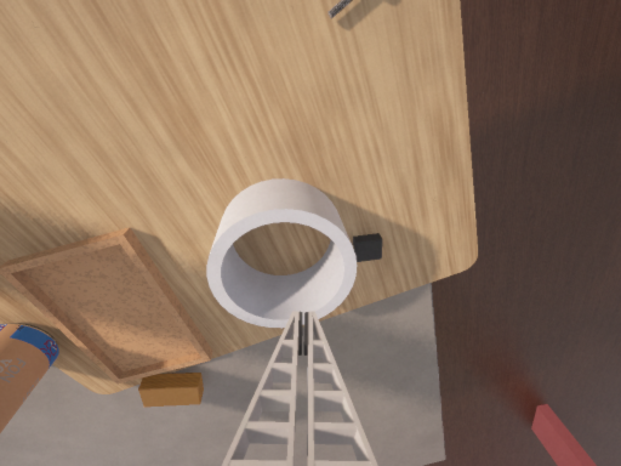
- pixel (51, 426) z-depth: 30.8 cm.
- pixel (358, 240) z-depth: 21.7 cm.
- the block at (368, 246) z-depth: 21.8 cm.
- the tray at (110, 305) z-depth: 23.0 cm.
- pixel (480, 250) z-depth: 107.4 cm.
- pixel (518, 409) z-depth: 174.8 cm.
